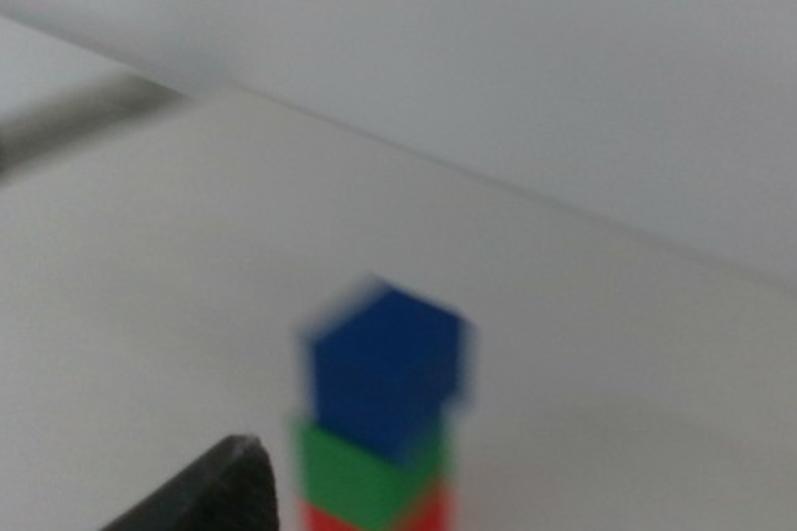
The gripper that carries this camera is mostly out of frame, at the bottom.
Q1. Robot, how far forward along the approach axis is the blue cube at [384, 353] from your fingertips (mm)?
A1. 244 millimetres

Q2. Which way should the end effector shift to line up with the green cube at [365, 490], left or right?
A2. left

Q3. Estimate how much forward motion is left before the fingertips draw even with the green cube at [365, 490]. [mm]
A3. 249 millimetres

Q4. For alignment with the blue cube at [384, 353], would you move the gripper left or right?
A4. left

